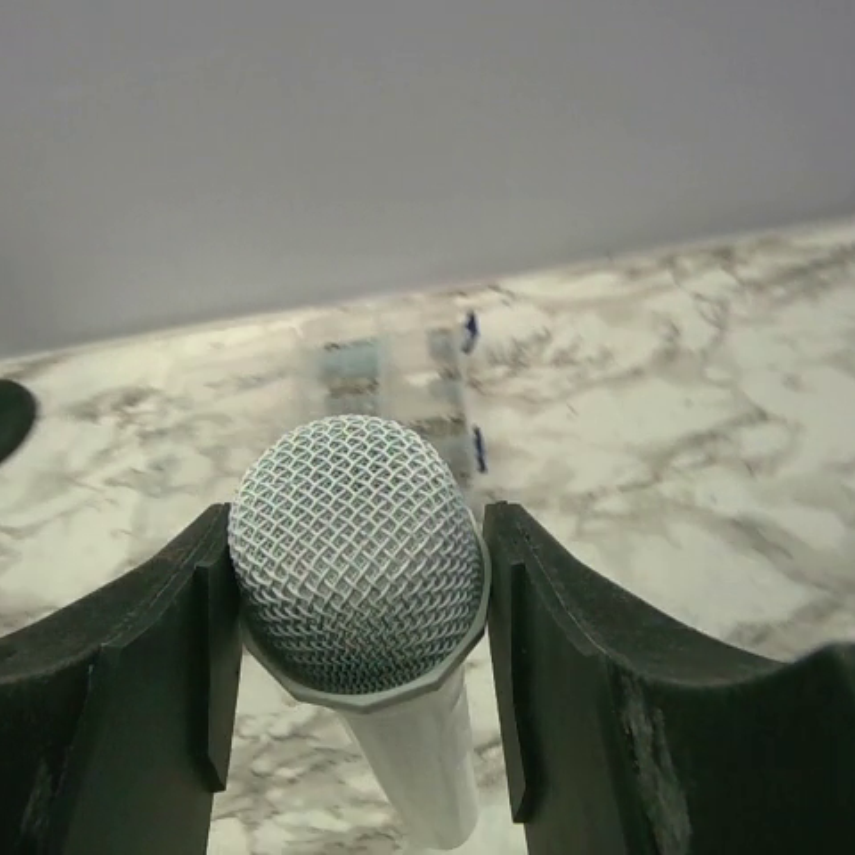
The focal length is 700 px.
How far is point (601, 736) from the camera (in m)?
0.069
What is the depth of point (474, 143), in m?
0.550
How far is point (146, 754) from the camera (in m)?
0.085
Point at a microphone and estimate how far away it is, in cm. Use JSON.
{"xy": [362, 569], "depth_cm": 10.5}
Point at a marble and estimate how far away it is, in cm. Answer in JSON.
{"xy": [725, 417], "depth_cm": 51.7}
